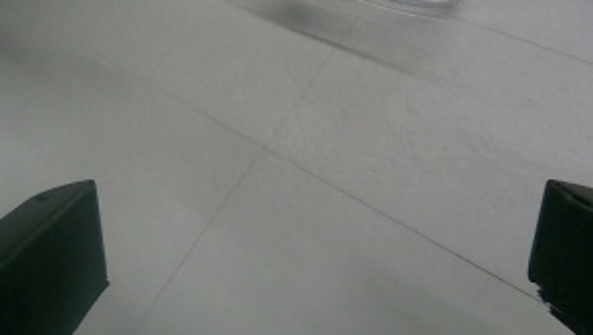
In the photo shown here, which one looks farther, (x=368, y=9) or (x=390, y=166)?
(x=368, y=9)

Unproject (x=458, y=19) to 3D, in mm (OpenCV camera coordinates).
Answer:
(70, -64, 193)

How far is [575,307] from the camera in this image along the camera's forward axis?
0.08 metres

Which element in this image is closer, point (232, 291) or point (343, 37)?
point (232, 291)

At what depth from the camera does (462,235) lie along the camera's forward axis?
0.16 meters

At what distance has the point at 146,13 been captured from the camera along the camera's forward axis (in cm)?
22.6

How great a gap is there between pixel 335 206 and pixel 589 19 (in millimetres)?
129

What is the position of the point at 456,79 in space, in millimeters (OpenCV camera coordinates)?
(65, -36, 181)

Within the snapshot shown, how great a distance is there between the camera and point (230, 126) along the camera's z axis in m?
0.19

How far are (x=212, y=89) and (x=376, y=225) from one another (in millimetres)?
95

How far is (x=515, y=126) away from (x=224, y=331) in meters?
0.13

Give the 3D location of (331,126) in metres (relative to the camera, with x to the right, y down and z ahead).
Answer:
(0.014, -0.017, 0.182)

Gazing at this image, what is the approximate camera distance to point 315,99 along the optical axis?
188 mm

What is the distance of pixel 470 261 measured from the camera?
0.15 m

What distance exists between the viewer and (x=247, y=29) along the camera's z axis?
0.21 meters

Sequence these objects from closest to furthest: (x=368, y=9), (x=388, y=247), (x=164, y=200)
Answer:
(x=388, y=247) → (x=164, y=200) → (x=368, y=9)

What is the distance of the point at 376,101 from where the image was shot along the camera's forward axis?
18.3 cm

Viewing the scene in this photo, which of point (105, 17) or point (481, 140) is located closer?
point (481, 140)

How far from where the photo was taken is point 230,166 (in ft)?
0.60

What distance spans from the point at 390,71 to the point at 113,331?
15.3 centimetres

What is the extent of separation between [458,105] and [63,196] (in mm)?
150

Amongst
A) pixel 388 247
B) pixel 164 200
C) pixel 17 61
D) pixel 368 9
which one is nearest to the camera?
pixel 388 247

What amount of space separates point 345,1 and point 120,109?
118mm
